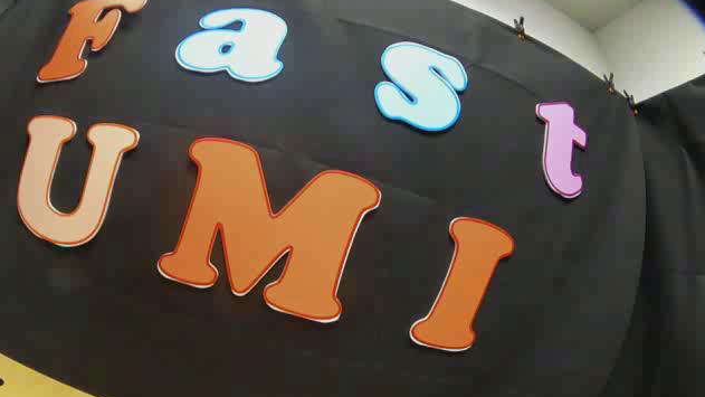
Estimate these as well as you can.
does the camera sit more than 50 centimetres from the surface at column 548, row 257
Answer yes or no.
=> yes
How much distance lies between the surface at column 355, row 256 and the surface at column 25, row 77, point to point (cm)?
=> about 95.3 centimetres
So how far away from us is the surface at column 39, row 25 in this picture (cm)?
=> about 59.9 centimetres
Tell me if the surface at column 440, row 271 is nearer to the camera than 100 centimetres. Answer yes or no.
=> yes
The surface at column 25, row 77 — depth (cm)?
=> about 58.1 centimetres
At what distance from the camera does the surface at column 255, row 279 appear (cm)?
=> about 63.1 centimetres
the depth at the surface at column 355, row 256 (cm)?
=> about 67.1 centimetres
Depth reading at the surface at column 287, row 7 (cm)?
=> about 72.2 centimetres
